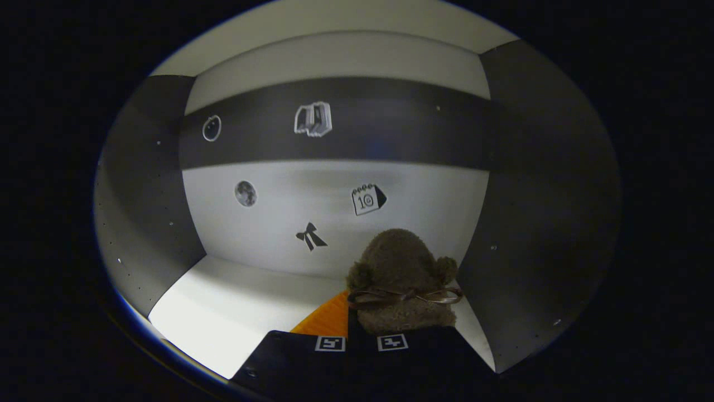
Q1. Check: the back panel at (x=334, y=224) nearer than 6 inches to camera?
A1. no

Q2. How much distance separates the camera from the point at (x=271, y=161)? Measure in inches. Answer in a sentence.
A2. The range from the camera to the point at (x=271, y=161) is 8.0 inches.

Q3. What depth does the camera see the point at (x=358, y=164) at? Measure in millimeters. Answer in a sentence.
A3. In camera coordinates, the point at (x=358, y=164) has a depth of 203 millimeters.

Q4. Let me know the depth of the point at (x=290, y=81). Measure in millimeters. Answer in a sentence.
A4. From the viewpoint of this photo, the point at (x=290, y=81) is 167 millimeters away.

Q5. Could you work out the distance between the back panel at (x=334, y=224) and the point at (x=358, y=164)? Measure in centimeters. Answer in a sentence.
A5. The estimated distance from the point at (x=358, y=164) to the back panel at (x=334, y=224) is 9.0 centimeters.

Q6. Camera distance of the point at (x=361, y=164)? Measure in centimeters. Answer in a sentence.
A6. The point at (x=361, y=164) is at a depth of 20.3 centimeters.

